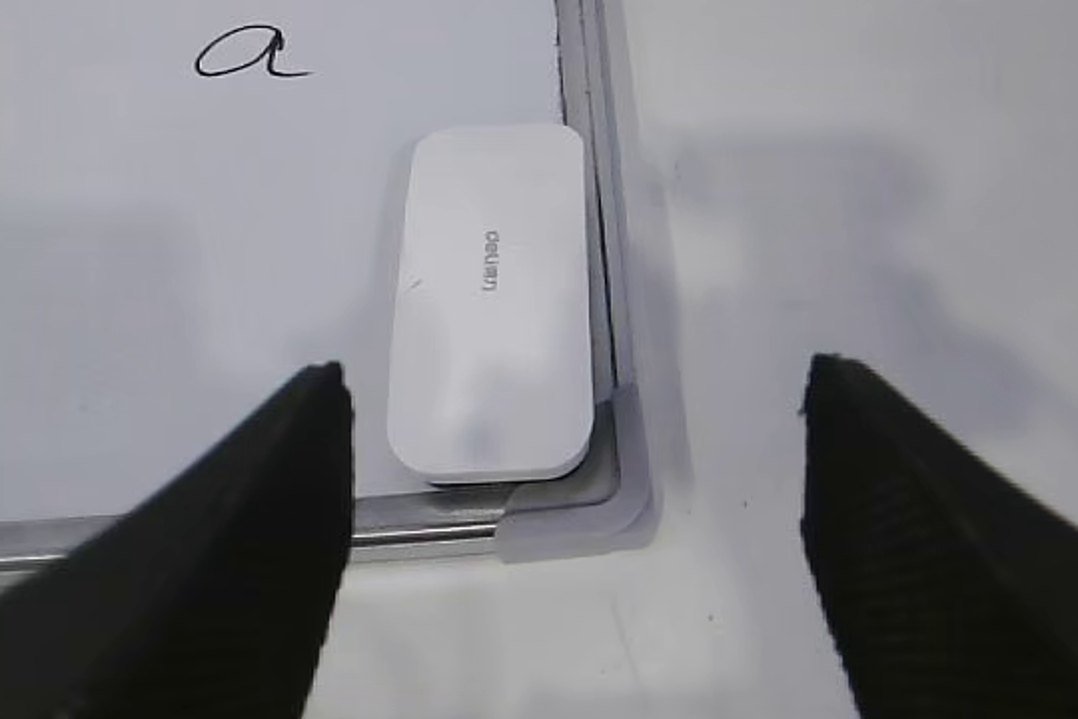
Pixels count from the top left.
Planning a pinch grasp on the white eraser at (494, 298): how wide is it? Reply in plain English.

Just about 0.063 metres.

